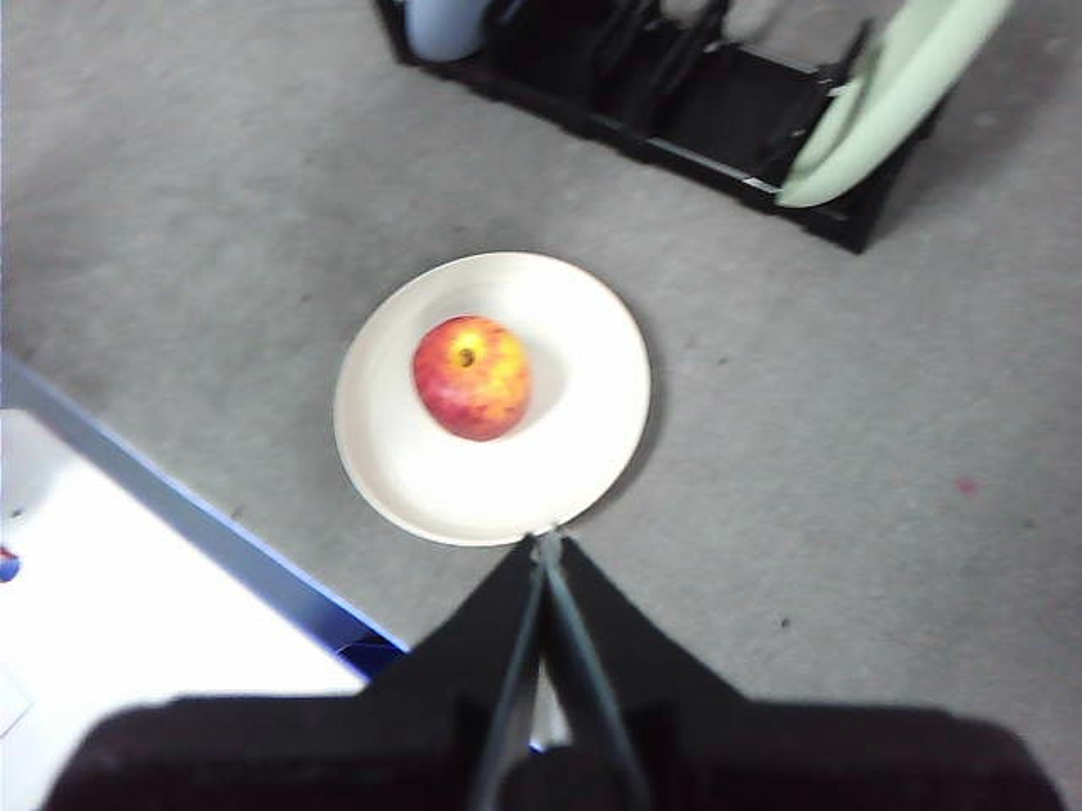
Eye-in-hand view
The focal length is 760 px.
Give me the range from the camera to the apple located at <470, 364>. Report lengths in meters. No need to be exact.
Approx. 0.44 meters.
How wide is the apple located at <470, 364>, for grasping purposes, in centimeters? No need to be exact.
Approx. 8 centimeters.
